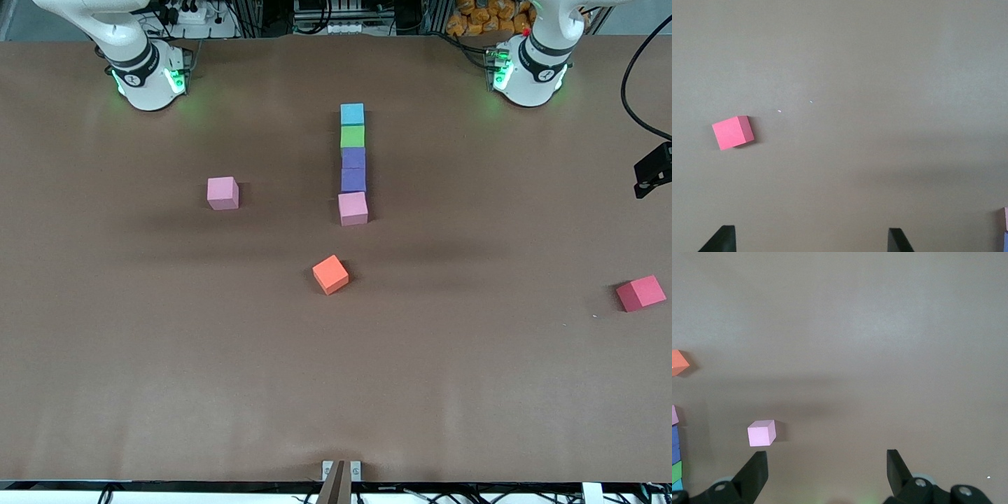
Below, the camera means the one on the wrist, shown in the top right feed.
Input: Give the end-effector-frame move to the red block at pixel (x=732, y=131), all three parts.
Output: Head 19.6 centimetres to the left, 5.3 centimetres up and 39.9 centimetres forward.
